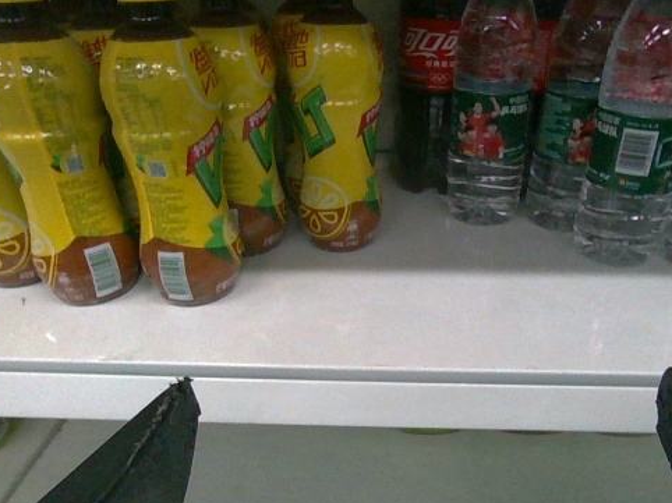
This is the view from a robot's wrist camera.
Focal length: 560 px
**Question:** Tell me the sideways distance I'd have to cover to line up with the green label at [637, 151]. Give it in inches.
**Answer:** right by 6.8 inches

**Question:** By how much should the gripper move forward to bring its tips level with the green label at [637, 151], in inches?
**Answer:** 11.6 inches

